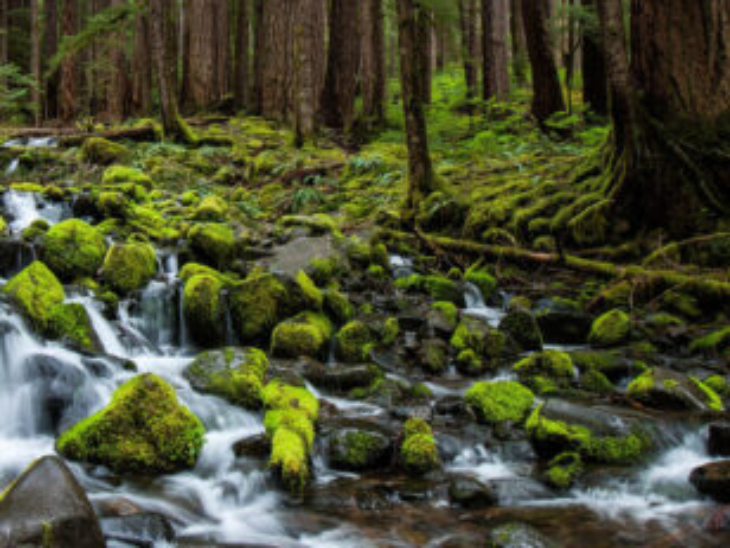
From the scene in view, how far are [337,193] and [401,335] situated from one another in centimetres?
459

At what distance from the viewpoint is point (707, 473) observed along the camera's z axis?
4.63m

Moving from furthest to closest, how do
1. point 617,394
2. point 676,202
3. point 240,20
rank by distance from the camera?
point 240,20 > point 676,202 > point 617,394

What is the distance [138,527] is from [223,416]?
1597 millimetres

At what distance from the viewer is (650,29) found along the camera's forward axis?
7934mm

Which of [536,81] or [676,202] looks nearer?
[676,202]

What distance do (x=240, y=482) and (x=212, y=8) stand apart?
14.0 metres

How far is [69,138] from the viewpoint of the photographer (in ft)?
43.5

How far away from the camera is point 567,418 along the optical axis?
17.0ft

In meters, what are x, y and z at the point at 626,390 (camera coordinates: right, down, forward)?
(2.05, 0.92, 5.90)

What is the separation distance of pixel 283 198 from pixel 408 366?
5264 millimetres

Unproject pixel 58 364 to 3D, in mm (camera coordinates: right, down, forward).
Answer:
(-2419, 710, 5194)

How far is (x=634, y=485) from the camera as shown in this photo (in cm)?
471

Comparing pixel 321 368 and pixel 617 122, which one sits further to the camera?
pixel 617 122

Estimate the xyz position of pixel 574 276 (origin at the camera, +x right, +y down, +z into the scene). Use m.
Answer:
(2.34, 0.01, 8.27)

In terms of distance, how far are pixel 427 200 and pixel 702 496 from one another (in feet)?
19.0

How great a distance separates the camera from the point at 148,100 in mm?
17816

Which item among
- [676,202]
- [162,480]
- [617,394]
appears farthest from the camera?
[676,202]

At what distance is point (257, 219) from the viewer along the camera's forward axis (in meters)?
10.3

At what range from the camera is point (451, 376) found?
21.7ft

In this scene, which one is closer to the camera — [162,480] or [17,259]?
[162,480]

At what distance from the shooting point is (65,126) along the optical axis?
16603 mm

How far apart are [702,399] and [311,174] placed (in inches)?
302
